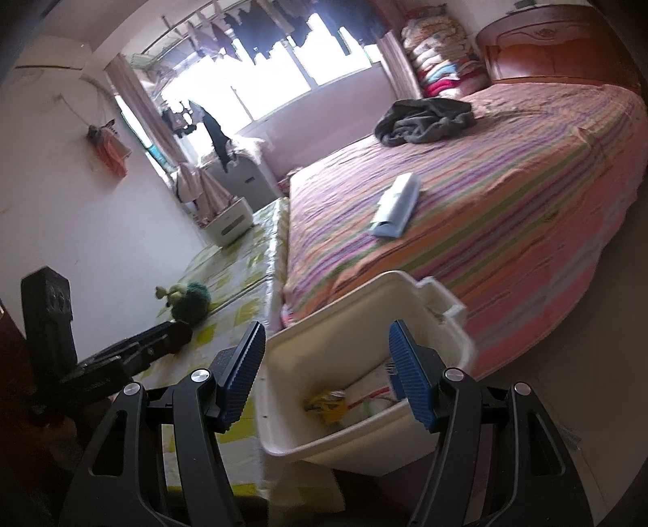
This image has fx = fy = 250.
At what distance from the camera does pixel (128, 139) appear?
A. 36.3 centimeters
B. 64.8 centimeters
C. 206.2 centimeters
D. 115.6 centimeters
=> D
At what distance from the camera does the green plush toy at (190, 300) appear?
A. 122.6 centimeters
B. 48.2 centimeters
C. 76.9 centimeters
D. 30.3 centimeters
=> B
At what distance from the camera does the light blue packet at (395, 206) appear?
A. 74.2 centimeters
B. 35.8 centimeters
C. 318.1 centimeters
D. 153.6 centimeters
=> B
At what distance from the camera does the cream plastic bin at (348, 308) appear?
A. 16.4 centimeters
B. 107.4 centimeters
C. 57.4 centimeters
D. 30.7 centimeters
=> D
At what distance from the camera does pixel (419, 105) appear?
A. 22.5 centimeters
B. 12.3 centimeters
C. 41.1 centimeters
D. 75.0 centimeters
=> D
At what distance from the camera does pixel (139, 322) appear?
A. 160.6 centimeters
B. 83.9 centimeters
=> B
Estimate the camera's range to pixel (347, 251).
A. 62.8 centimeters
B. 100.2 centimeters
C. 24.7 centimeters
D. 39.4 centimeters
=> D
